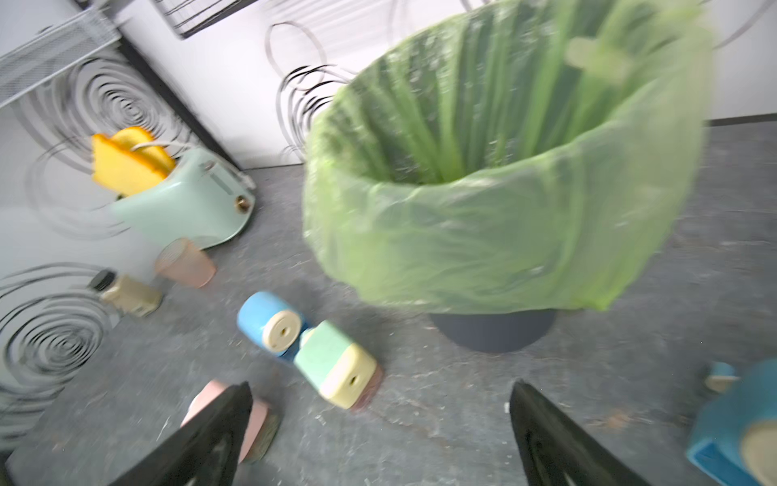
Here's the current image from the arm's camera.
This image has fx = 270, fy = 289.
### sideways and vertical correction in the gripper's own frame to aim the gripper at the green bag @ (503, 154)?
To line the gripper up with the green bag @ (503, 154) in its own frame, it should move 4.8 in to the right and 1.5 in up.

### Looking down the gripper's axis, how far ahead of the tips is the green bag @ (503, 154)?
Only counting the approach direction, the green bag @ (503, 154) is forward of the fingertip plane by 8.8 in.

